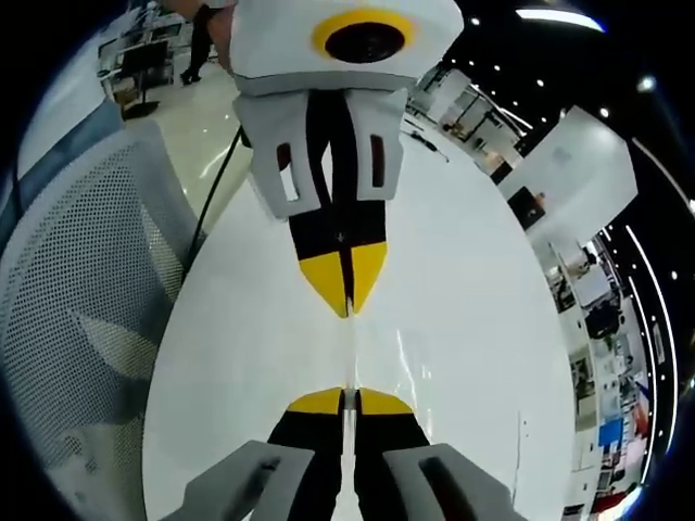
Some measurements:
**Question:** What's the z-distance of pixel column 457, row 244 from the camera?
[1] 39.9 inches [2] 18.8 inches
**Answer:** 2

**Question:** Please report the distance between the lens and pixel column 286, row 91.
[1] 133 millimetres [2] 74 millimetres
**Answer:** 2

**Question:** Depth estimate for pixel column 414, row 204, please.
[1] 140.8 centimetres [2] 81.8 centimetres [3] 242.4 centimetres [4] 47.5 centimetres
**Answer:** 4

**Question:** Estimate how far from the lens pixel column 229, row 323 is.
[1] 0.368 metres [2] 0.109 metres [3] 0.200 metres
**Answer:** 3

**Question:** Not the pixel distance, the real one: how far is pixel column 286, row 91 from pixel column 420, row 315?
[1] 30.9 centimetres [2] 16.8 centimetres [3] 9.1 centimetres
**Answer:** 1

